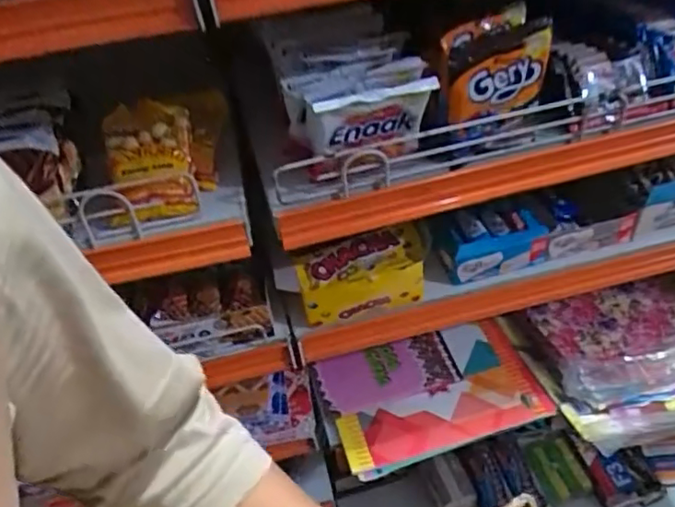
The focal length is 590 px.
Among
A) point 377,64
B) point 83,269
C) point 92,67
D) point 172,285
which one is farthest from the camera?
point 172,285

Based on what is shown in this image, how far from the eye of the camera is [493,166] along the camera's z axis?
22.14 inches

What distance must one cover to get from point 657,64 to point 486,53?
0.760ft

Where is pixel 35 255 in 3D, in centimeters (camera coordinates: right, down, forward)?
(-12.7, 0.1, 25.3)

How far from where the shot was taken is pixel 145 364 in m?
0.336

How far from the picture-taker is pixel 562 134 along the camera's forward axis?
571 mm

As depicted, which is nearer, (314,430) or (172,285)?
(172,285)

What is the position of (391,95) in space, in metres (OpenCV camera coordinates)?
(0.044, -0.128, 0.480)

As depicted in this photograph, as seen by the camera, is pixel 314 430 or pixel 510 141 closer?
pixel 510 141

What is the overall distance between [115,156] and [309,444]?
483 mm

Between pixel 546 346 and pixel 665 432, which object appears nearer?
pixel 665 432

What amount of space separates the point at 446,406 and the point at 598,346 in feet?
0.811

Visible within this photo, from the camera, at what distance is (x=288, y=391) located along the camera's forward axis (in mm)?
836

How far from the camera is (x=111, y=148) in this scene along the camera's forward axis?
548 millimetres

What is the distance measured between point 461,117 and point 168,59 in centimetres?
28.8

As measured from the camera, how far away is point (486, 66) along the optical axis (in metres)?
0.503

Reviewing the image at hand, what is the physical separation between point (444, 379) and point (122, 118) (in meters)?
0.580

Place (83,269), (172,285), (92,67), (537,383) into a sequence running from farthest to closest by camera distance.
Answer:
(537,383)
(172,285)
(92,67)
(83,269)

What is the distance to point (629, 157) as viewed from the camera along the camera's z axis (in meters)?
0.587

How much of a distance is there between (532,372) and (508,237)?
0.920 feet

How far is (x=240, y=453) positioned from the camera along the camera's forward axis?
410 millimetres

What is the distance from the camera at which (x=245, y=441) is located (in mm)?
418

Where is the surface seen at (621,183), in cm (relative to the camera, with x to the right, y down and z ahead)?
(37.2, -9.1, 76.0)
